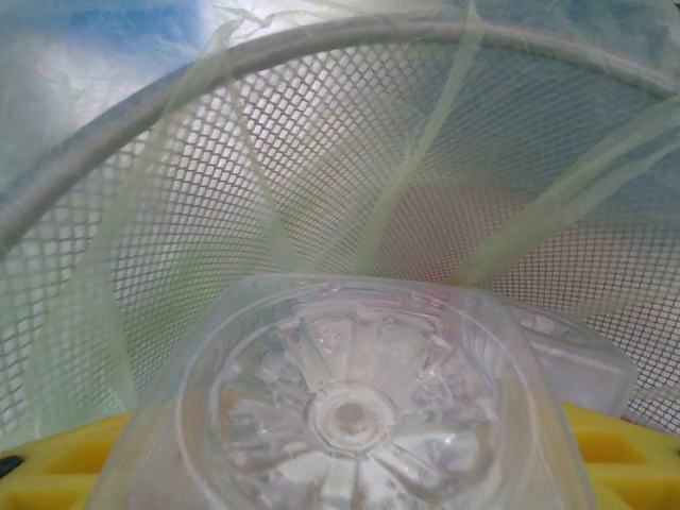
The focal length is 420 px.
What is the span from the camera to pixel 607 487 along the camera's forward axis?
0.055m

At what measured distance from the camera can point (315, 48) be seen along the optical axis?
10.8 cm

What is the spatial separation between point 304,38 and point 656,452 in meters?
0.111

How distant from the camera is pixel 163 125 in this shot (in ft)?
0.306

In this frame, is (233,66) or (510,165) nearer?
(233,66)

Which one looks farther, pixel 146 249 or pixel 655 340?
pixel 655 340

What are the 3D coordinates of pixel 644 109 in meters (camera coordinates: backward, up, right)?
(-0.131, 0.046, 0.096)

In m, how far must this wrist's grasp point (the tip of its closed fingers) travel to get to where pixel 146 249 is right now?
0.069

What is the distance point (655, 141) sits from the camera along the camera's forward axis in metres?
0.135

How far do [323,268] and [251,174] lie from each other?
0.105 metres

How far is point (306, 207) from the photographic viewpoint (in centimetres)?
16.9

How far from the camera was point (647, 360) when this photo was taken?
18.2 cm

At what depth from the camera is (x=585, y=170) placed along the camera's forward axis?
0.152 meters

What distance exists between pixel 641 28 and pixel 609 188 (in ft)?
0.175

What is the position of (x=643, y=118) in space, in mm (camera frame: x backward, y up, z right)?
(-132, 43, 97)

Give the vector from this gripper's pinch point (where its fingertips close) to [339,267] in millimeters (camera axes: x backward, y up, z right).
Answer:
(-140, 28, -2)

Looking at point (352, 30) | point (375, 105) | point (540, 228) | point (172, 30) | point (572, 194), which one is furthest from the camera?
point (540, 228)

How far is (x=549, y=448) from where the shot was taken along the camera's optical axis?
6.5 centimetres

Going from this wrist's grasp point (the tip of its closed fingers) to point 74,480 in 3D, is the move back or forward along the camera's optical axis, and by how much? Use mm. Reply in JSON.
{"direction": "back", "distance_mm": 35}

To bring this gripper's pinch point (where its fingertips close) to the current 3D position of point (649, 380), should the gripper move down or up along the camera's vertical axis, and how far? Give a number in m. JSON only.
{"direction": "down", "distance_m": 0.022}

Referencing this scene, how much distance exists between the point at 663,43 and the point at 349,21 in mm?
94

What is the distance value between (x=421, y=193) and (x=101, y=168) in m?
0.129

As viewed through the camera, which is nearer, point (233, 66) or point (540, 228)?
point (233, 66)

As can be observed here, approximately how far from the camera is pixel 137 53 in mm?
87

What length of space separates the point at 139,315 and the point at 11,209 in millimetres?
60

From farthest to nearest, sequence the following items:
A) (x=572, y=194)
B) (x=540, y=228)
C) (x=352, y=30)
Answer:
(x=540, y=228), (x=572, y=194), (x=352, y=30)

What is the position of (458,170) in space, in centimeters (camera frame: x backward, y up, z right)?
(-16.9, 3.4, 4.8)
